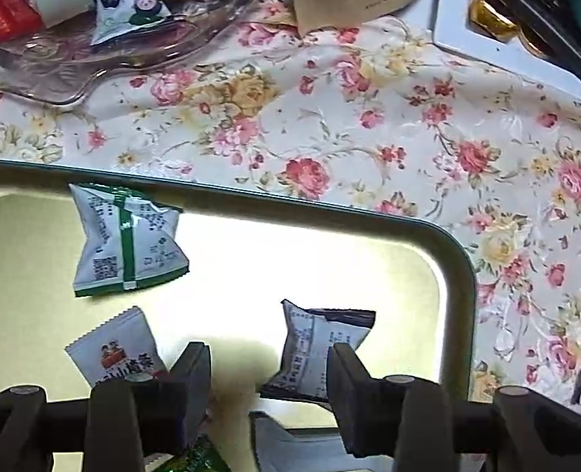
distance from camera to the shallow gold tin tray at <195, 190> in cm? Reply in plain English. The depth of the shallow gold tin tray at <195, 190> is 27.0 centimeters.
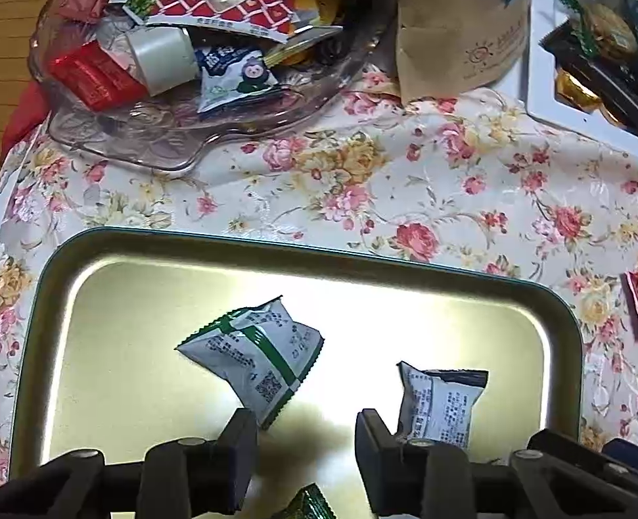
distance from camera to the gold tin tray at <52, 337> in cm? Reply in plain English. The depth of the gold tin tray at <52, 337> is 24.9 centimeters.
